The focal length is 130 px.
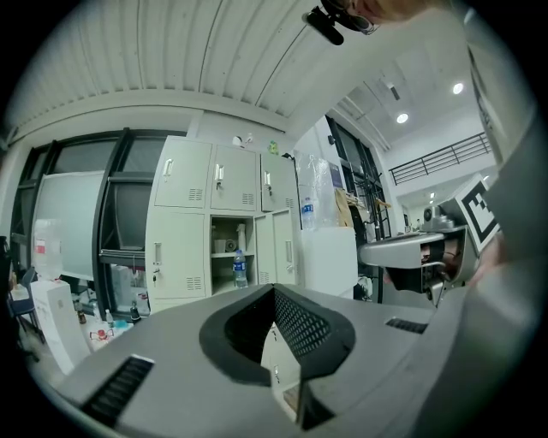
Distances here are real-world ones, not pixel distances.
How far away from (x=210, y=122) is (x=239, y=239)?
1337 millimetres

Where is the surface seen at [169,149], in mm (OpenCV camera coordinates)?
(-594, -401, 561)

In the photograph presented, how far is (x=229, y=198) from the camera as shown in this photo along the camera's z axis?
27.03 inches

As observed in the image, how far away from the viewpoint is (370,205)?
49.08 inches

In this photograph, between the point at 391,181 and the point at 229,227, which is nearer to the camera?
the point at 229,227

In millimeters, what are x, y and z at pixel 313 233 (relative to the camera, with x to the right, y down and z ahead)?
(241, 88, 776)

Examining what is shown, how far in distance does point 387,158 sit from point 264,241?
686.0 cm

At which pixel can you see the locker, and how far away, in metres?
(180, 244), 0.531 metres

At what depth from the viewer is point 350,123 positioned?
329.9 cm

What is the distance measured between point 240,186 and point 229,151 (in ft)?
0.810

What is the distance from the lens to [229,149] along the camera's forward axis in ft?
2.410

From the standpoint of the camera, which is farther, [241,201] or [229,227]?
[229,227]

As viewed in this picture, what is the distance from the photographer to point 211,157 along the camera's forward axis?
0.671 m

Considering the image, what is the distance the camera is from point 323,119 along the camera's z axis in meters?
2.356

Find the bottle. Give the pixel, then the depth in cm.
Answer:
[241,268], 65.4 cm

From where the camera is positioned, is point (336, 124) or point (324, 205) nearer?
point (324, 205)

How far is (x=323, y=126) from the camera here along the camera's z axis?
225.9 cm

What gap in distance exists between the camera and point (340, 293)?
819mm

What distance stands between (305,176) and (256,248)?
0.671 meters
